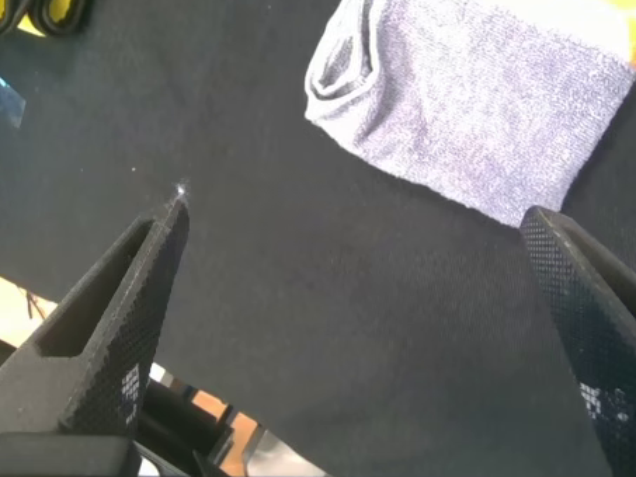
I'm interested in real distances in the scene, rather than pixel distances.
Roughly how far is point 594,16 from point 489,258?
15.1 cm

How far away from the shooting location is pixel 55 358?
7.7cm

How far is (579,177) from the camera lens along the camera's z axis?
0.284m

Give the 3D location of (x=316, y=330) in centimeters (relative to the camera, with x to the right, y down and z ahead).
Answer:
(-0.1, 6.9, 34.4)

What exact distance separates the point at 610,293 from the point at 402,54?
0.654ft

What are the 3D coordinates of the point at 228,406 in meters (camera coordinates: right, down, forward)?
(-0.074, 0.139, 0.378)

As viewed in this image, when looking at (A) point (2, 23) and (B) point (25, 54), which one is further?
(B) point (25, 54)

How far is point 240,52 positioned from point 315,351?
0.223 metres

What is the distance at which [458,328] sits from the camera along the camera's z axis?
320mm

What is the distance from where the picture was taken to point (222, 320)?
360 mm

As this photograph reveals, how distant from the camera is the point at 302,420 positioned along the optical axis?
36.4 cm

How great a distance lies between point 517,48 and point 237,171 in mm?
195

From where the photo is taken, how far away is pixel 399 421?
13.55 inches

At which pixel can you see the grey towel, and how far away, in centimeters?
(494, 94), 24.4 centimeters

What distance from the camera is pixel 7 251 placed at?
1.295 ft

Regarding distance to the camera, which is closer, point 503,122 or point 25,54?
point 503,122

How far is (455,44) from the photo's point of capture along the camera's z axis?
0.244m

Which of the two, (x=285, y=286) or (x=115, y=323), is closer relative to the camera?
(x=115, y=323)
